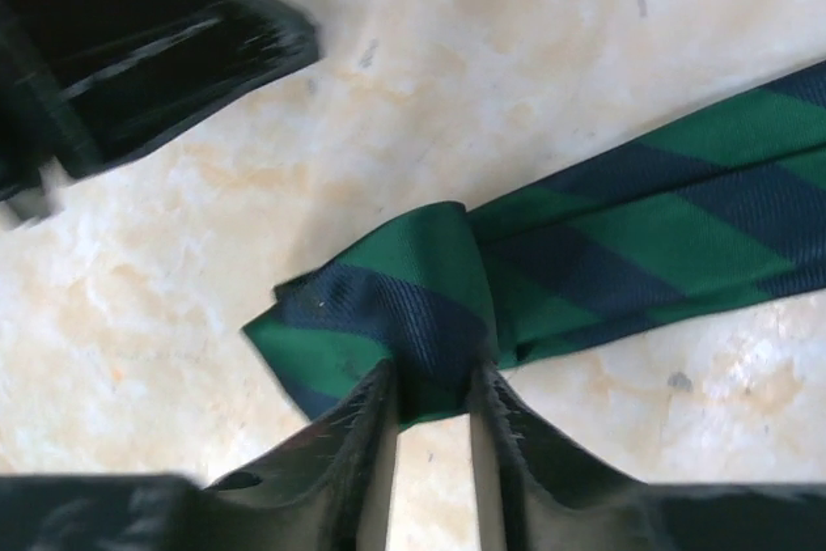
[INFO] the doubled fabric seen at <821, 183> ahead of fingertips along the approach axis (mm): 41
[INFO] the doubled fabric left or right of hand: right
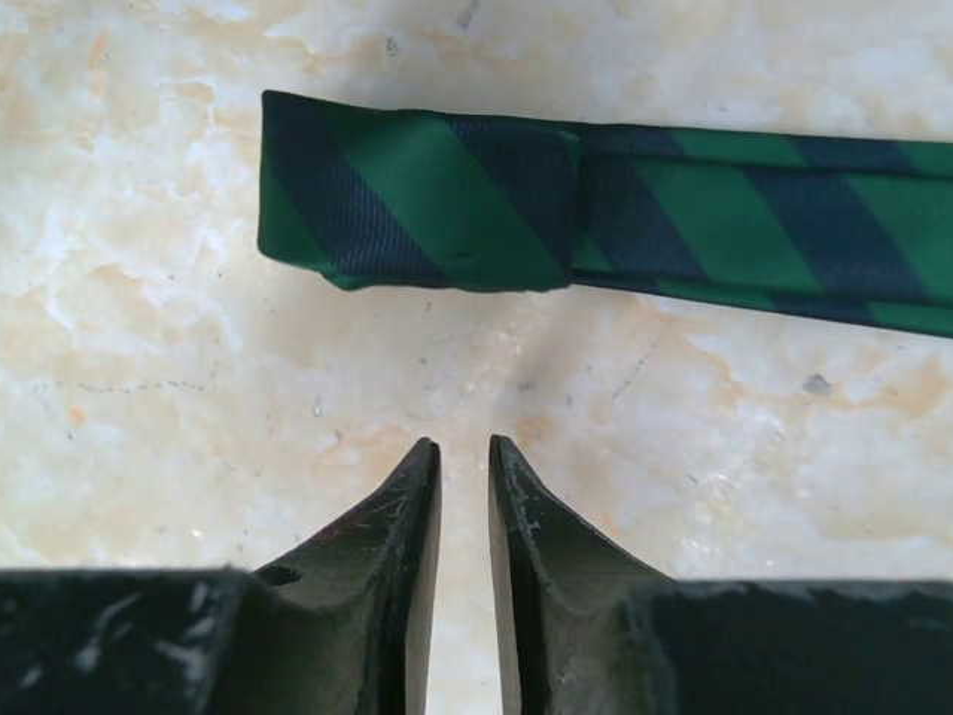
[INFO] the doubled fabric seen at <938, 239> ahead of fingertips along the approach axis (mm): 53
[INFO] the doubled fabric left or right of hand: right
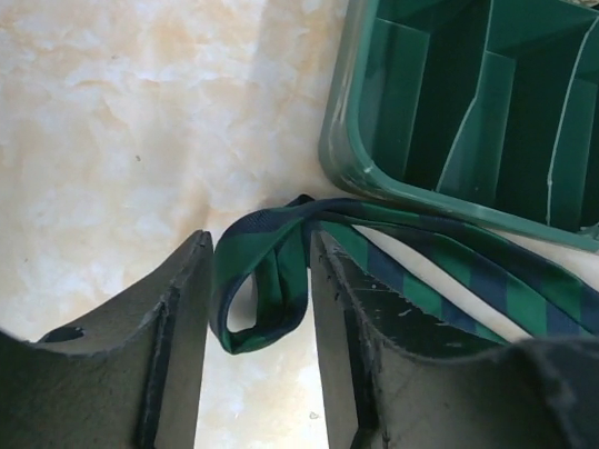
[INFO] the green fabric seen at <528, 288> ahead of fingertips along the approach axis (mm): 50
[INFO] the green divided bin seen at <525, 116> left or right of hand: right
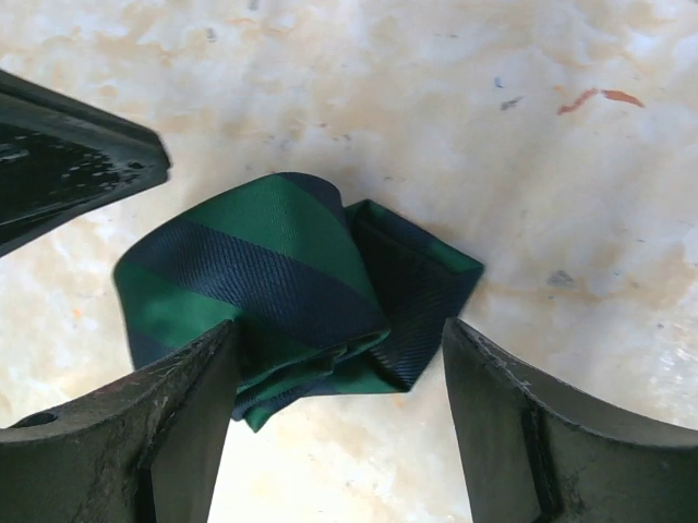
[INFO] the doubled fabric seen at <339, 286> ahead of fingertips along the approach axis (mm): 6
